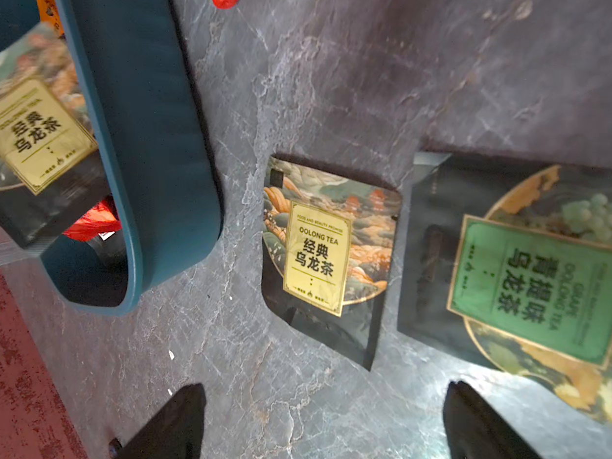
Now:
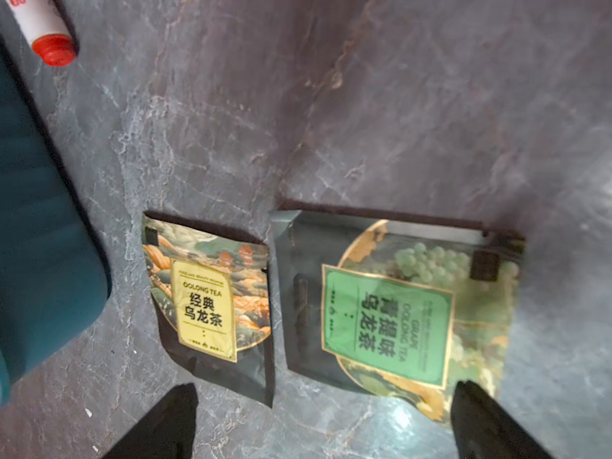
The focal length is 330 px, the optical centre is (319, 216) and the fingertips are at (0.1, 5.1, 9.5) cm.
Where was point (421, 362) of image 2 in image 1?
[579, 333]
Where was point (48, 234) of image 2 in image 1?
[183, 166]
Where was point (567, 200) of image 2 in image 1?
out of view
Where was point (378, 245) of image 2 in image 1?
[542, 195]
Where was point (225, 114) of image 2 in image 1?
[381, 52]
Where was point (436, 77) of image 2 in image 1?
out of view
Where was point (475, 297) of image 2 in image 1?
out of view
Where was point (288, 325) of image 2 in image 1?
[409, 280]
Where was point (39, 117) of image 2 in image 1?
[188, 62]
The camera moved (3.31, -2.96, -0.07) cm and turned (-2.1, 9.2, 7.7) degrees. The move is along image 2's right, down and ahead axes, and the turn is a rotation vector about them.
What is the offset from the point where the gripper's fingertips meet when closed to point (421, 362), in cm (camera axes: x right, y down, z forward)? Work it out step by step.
Same point in image 1: (579, 333)
Lens distortion: small
With the camera's turn undone = (579, 333) rotated by (2.1, -9.2, -7.7) degrees = (511, 280)
Disparity in x = 511 − 421 = 90 px
Pixels from centre = 511 − 319 = 192 px
Depth = (focal length × move right − pixels from centre × move ahead) ÷ disparity = (330 × 3.31 − 192 × (-0.07)) ÷ 90 = (1092.3 − (-13.44)) ÷ 90 = 1105.74 ÷ 90 = 12.3 cm
Right of the camera ≈ 3.8 cm
Down from the camera ≈ 5.0 cm
From the fingertips = (right, down, depth) − fingertips = (3.8, 5.0, 12.3) − (0.1, 5.1, 9.5) = (3.7, -0.1, 2.8) cm
Between the fingers? no
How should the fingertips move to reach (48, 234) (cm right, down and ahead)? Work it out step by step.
Same point in image 1: (183, 166)
Lens distortion: small
With the camera's turn undone = (183, 166) rotated by (2.1, -9.2, -7.7) degrees = (108, 173)
Disparity in y = 173 − 234 = -61 px
Pixels from centre = 173 − 216 = -43 px
Depth = (focal length × move down − pixels from centre × move ahead) ÷ disparity = (330 × (-2.96) − (-43) × (-0.07)) ÷ (-61) = (-976.8 − 3.01) ÷ (-61) = -979.81 ÷ (-61) = 16.1 cm
Right of the camera = (x − centre x) × depth ÷ focal length = (48 − 319) × 16.1 ÷ 330 = -13.2 cm
Down from the camera = (y − centre y) × depth ÷ focal length = (234 − 216) × 16.1 ÷ 330 = 0.9 cm
From the fingertips = (right, down, depth) − fingertips = (-13.2, 0.9, 16.1) − (0.1, 5.1, 9.5) = (-13.3, -4.2, 6.6) cm
Between the fingers? no
